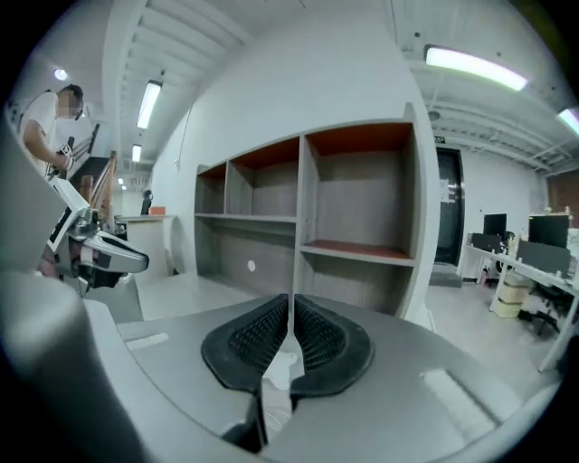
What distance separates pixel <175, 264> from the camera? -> The depth is 132.6 centimeters.
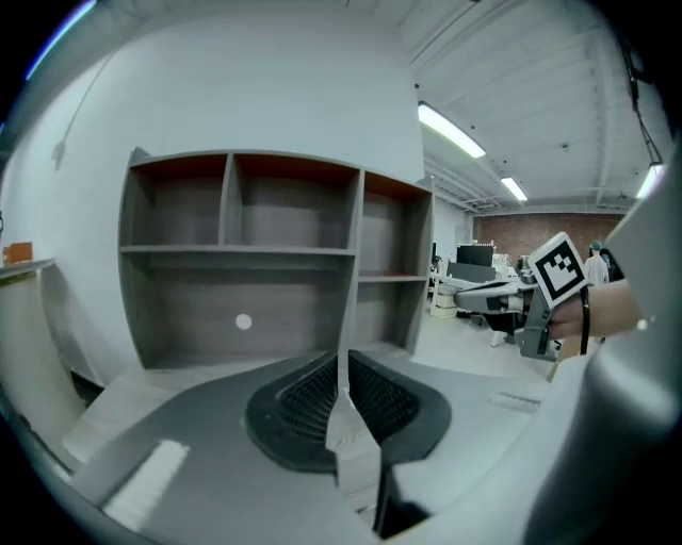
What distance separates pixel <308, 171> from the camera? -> The depth is 37.8 centimeters.
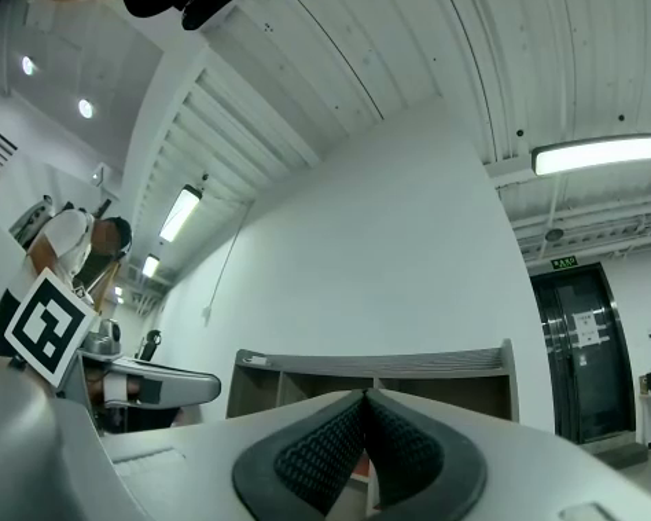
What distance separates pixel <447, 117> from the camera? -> The depth is 89.9 centimeters.
